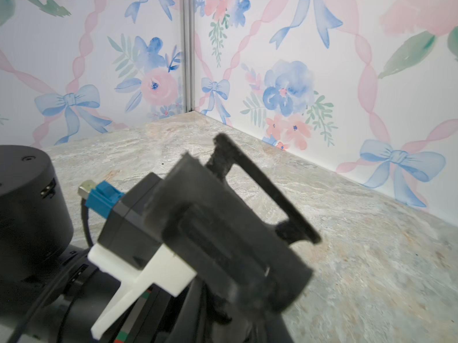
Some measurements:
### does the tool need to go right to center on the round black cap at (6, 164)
no

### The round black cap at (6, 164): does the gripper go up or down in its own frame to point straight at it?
Move the gripper up.

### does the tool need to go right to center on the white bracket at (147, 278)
no

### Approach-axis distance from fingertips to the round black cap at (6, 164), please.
That'd be 1.4 inches.

